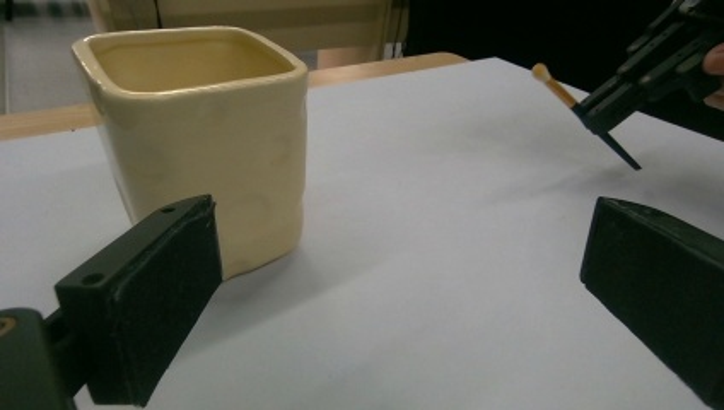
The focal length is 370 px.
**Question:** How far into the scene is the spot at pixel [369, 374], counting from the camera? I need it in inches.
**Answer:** 6.9 in.

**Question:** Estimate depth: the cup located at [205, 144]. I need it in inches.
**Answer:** 5.8 in.

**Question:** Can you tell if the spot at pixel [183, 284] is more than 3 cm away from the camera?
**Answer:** Yes.

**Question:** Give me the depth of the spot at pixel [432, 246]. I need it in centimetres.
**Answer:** 24.8 cm.

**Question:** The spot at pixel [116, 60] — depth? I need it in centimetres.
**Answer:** 17.7 cm.

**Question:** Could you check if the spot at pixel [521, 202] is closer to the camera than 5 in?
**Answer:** No.

